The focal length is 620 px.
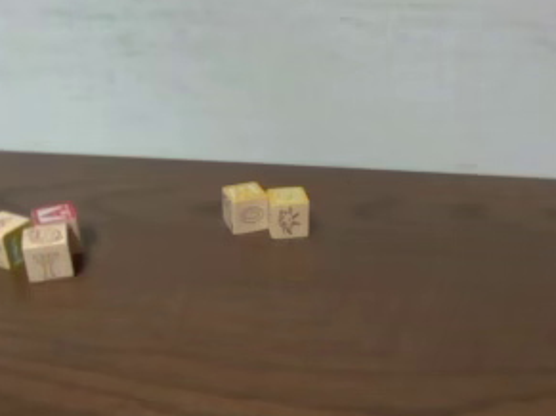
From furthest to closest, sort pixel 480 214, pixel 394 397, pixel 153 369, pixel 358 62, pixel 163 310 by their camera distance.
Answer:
pixel 358 62, pixel 480 214, pixel 163 310, pixel 153 369, pixel 394 397

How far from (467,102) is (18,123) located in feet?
1.438

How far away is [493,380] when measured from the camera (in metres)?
0.344

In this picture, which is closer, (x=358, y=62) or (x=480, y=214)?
(x=480, y=214)

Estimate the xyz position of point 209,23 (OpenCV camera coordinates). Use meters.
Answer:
(-0.061, -0.163, 0.567)

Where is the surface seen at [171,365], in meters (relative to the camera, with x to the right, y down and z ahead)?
(-0.062, 0.092, 0.357)

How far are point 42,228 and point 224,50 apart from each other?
238mm

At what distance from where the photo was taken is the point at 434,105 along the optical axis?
57.2 cm

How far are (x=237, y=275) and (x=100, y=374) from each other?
0.125m

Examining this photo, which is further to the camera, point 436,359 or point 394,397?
point 436,359

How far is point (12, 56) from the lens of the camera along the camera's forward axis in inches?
23.81

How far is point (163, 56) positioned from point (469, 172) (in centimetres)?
30.8

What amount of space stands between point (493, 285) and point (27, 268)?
0.324 m

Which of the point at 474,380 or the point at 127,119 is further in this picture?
the point at 127,119

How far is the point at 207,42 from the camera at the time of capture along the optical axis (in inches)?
22.58

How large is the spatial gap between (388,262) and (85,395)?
0.761ft

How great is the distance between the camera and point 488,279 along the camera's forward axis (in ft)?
1.434

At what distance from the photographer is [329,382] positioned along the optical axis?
0.343 metres

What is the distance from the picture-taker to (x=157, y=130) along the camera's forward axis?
617 mm

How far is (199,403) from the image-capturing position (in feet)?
1.082

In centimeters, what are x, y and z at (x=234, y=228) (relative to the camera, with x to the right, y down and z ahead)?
(-3.4, 1.7, 49.3)

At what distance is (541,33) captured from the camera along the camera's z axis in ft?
1.758

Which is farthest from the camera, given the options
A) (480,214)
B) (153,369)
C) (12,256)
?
(480,214)
